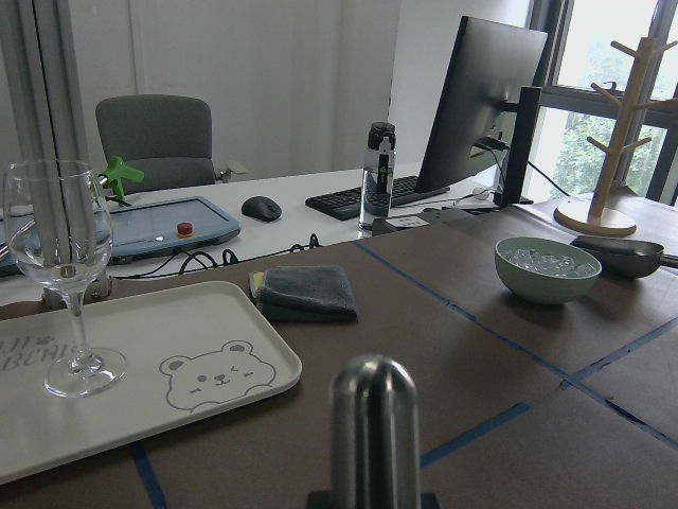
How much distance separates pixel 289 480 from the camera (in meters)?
0.371

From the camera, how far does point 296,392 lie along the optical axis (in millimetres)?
462

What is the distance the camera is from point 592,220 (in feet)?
3.132

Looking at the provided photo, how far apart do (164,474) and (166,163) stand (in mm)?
1854

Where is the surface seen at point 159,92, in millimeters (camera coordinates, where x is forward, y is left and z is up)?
(2383, 871, 796)

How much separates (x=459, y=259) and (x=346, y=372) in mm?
683

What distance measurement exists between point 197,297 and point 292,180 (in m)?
0.912

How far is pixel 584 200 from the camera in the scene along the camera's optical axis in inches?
43.74

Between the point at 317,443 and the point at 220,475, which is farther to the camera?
the point at 317,443

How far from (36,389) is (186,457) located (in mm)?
165

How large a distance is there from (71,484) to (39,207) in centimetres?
20.4

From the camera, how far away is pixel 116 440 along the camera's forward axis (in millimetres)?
382

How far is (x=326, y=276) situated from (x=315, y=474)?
0.308m

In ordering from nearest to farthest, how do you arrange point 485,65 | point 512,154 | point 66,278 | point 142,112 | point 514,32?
point 66,278 < point 485,65 < point 514,32 < point 512,154 < point 142,112

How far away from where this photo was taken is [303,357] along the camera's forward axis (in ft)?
1.680

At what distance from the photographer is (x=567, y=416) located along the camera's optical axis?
1.500 ft

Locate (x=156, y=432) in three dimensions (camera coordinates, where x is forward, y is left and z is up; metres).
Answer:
(0.399, 0.148, -0.141)

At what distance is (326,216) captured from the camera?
120.7 centimetres

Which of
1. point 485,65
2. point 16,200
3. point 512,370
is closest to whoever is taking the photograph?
point 16,200

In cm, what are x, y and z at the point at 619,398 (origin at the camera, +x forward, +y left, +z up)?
(48.5, -27.6, -13.9)

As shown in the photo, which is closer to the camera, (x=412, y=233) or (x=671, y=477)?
(x=671, y=477)

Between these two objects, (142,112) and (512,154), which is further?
(142,112)

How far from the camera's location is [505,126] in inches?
46.59
